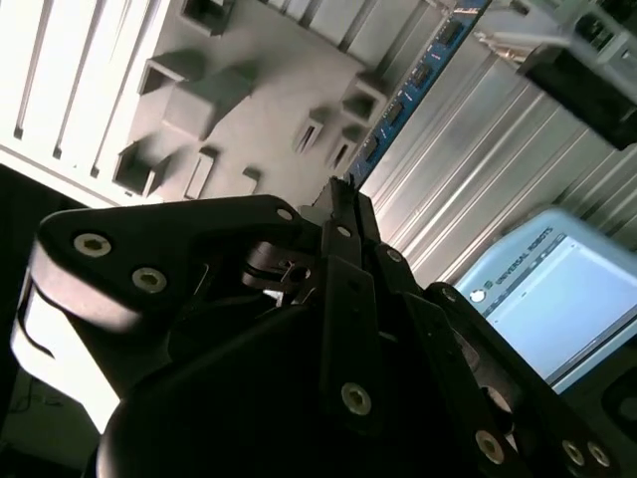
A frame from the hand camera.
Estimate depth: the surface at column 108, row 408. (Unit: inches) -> 2.6 in from the camera.
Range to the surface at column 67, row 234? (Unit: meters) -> I'd estimate 0.073 m.
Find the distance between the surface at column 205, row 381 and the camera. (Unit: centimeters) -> Approximately 6.4 cm.
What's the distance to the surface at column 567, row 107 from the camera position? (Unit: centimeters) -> Depth: 24.0 cm.
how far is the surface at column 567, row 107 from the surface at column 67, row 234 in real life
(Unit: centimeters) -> Looks like 27.3 cm.
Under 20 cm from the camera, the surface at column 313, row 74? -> no
